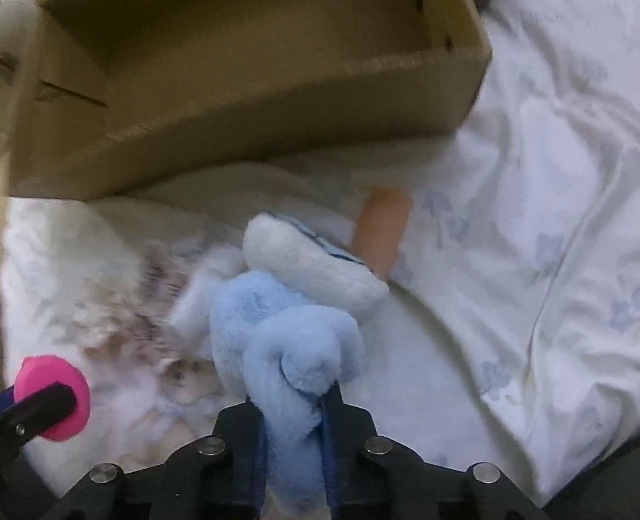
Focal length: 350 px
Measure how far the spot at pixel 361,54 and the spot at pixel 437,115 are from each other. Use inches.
I get 3.2 inches.
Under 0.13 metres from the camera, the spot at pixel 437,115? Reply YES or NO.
NO.
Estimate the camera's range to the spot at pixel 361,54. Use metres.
That's 0.203 metres.
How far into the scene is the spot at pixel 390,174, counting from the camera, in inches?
It's roughly 7.5 inches from the lens.
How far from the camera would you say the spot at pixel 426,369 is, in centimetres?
The spot at pixel 426,369 sits about 15.9 centimetres away.
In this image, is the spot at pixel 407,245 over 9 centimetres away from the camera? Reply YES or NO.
YES.
